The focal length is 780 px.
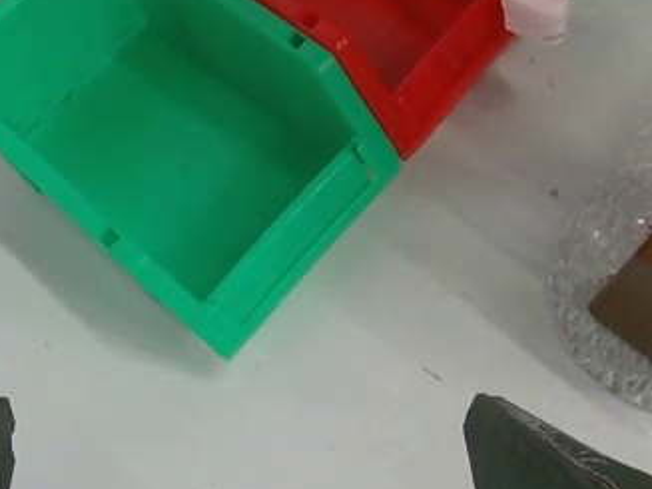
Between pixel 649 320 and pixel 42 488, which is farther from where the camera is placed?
pixel 42 488

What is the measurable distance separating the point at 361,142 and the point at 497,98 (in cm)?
9.3

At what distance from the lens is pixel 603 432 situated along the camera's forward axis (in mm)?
346

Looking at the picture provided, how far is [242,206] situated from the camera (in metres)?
0.393

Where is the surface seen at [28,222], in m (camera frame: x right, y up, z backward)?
(-0.157, 0.012, -0.400)

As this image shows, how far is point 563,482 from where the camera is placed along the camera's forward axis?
0.104 m

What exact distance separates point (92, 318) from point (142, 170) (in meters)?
0.082

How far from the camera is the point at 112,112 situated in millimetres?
417

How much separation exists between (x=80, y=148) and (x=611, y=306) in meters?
0.271

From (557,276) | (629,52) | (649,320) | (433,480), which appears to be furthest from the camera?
(629,52)

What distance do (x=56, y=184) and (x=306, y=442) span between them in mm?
159

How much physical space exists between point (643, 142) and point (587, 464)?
31.0cm

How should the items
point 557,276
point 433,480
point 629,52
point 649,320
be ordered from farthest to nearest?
1. point 629,52
2. point 557,276
3. point 433,480
4. point 649,320

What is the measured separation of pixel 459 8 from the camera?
1.382 ft

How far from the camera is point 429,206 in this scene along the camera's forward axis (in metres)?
0.388

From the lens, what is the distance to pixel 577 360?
0.356 metres

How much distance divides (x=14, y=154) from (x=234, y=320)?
0.116 metres

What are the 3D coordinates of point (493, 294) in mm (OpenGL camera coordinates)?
(77, -24, -371)

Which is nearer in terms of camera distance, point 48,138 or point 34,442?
point 34,442

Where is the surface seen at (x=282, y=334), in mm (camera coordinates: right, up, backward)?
(-21, -43, -371)

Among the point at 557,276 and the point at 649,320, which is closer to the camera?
the point at 649,320

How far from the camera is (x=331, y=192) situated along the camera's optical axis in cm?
34.9

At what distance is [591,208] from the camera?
14.91 inches
